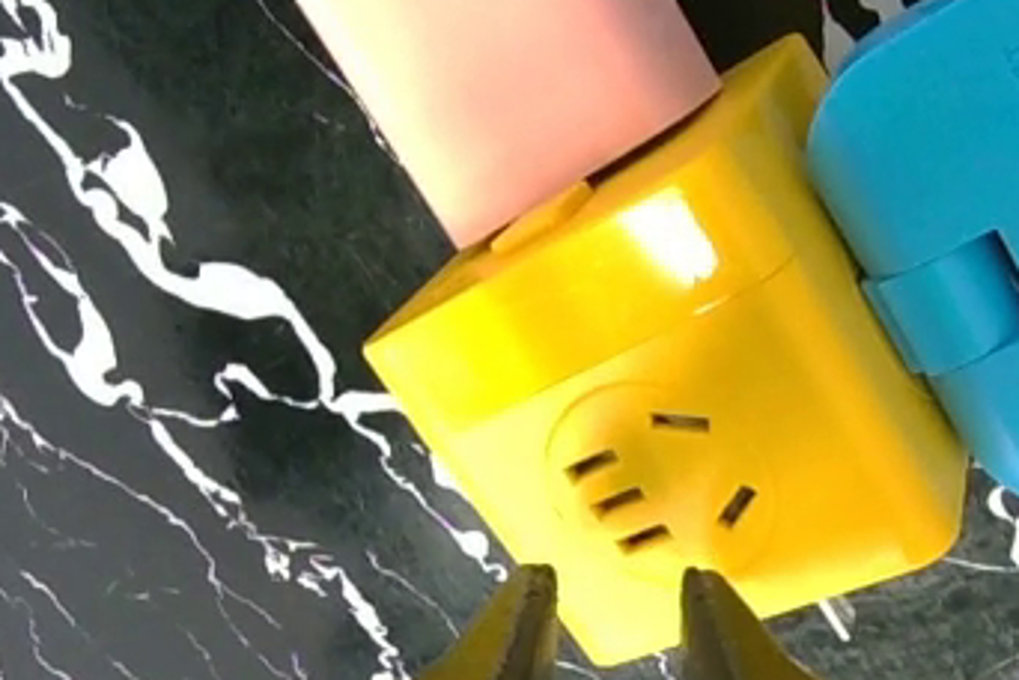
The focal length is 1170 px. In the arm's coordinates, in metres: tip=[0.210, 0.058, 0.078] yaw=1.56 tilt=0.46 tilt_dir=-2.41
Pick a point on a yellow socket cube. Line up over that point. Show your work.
Yellow socket cube: pixel (659, 386)
Spot straight below the gripper: (639, 552)
Error right in the picture ≈ 0.004 m
Error up in the picture ≈ 0.026 m
Picture right, in the arm's axes = (cos(yaw), sin(yaw)) = (cos(1.56), sin(1.56)) = (0.011, 1.000)
Picture up, in the arm's axes = (-sin(yaw), cos(yaw)) = (-1.000, 0.011)
Move = error right × picture right + error up × picture up = 0.004 × (0.011, 1.000) + 0.026 × (-1.000, 0.011) = (-0.026, 0.004) m
Target = tip + move = (0.210, 0.058) + (-0.026, 0.004) = (0.184, 0.062) m
Distance to move = √((-0.026)² + 0.004²) = 0.026 m
Lined up before the move (within 0.02 m)? 0.026 ≥ 0.02, so no
